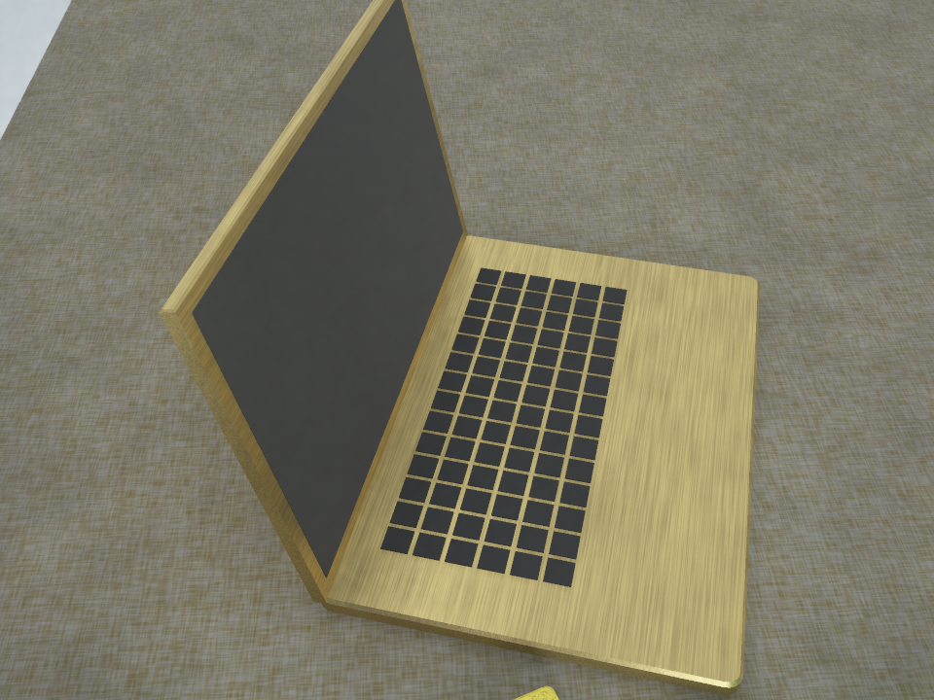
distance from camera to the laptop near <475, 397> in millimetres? 674 mm
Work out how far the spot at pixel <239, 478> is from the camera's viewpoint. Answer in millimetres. 640 mm
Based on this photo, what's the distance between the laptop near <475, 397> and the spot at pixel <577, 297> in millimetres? 127 mm
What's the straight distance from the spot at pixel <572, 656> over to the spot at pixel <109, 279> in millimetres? 462 mm
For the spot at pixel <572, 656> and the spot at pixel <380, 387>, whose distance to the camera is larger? The spot at pixel <380, 387>
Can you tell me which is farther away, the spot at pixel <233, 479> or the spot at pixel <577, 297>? The spot at pixel <577, 297>
